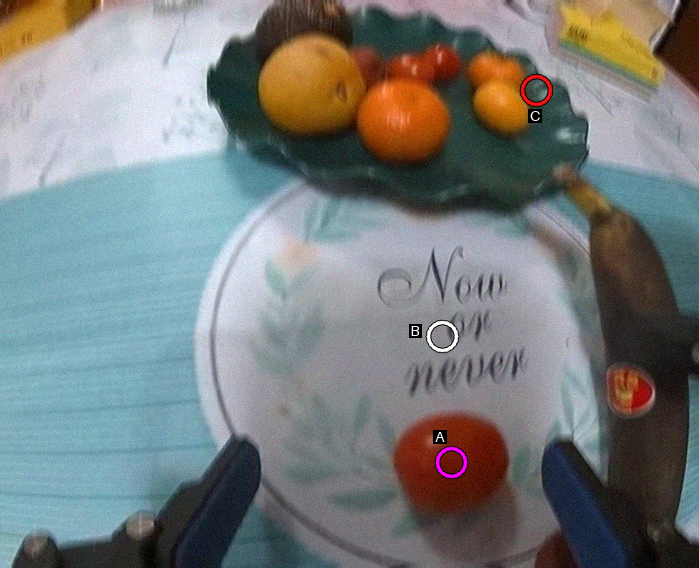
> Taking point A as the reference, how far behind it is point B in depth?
5.2 cm
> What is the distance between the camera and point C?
25.8 cm
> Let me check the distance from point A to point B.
6.1 cm
